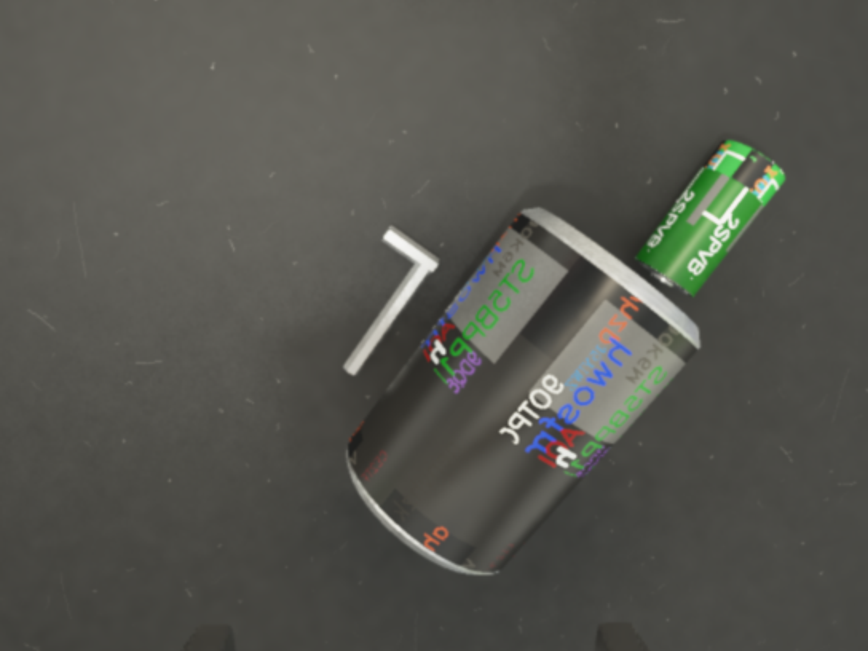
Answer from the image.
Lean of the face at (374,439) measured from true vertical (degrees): 19°
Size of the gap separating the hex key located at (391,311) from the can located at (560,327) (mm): 16mm
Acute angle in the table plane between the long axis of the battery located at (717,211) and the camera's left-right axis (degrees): 57°
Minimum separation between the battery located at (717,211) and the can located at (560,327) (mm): 8mm
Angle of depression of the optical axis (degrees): 72°
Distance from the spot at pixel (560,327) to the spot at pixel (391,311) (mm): 80mm
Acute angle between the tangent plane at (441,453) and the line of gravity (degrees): 56°
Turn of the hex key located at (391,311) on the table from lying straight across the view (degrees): 54°
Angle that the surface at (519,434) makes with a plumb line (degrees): 79°
